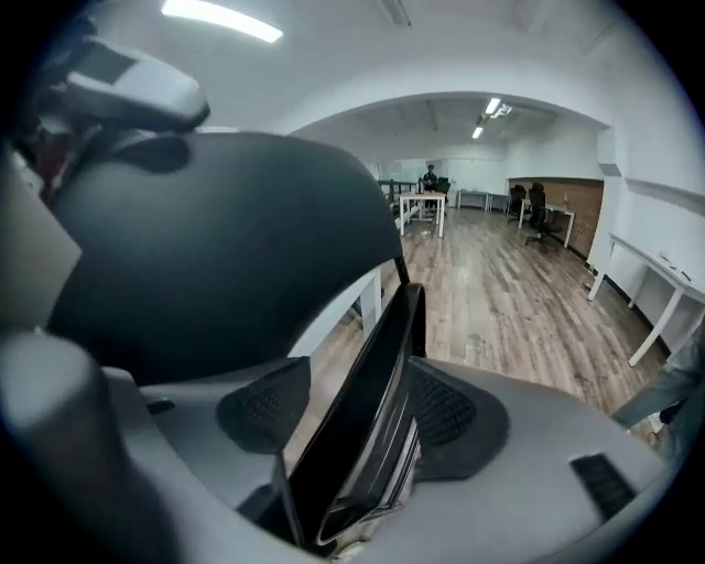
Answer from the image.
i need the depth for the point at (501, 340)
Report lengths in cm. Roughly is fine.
89
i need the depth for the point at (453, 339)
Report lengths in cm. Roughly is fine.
100
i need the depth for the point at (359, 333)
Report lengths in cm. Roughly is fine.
121
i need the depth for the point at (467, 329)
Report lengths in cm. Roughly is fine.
104
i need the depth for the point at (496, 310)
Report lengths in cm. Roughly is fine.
115
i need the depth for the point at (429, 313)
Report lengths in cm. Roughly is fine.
126
